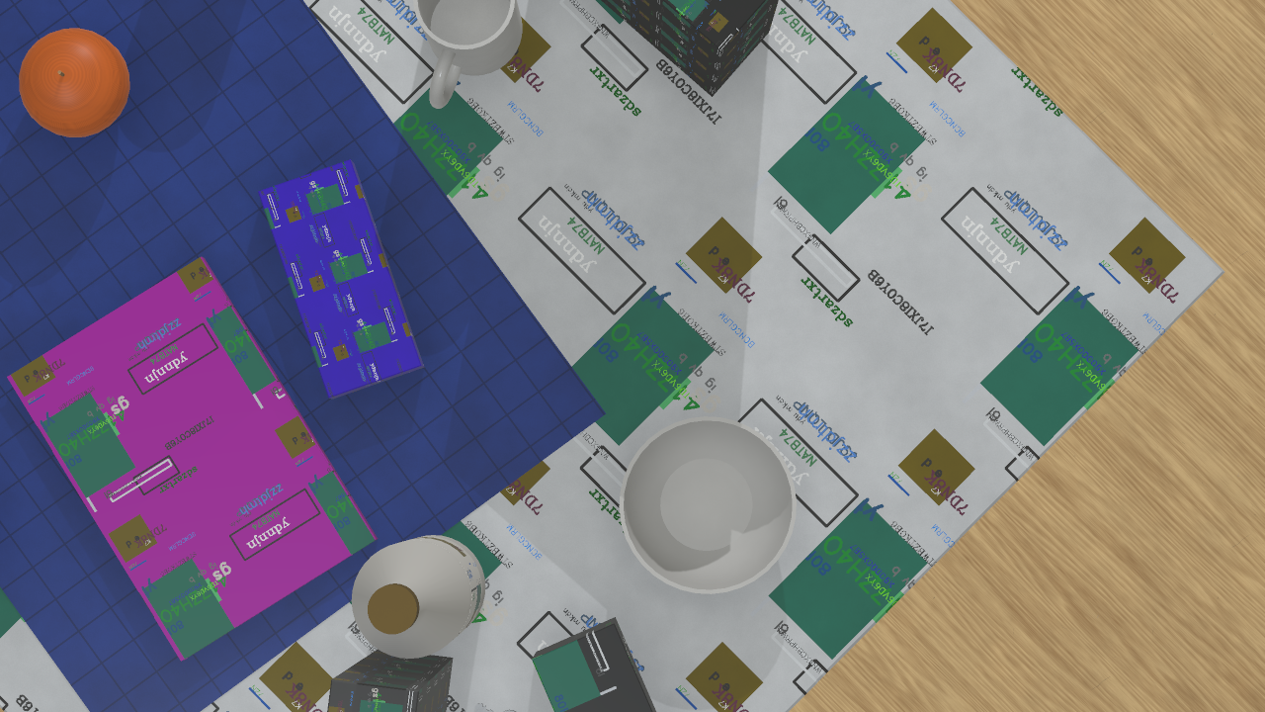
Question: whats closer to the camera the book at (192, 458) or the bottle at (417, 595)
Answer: bottle

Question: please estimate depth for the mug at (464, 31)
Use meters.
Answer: 1.81

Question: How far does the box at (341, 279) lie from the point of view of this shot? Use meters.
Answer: 1.77

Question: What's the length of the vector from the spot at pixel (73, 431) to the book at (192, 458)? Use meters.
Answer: 0.09

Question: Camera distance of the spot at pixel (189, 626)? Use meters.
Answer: 1.77

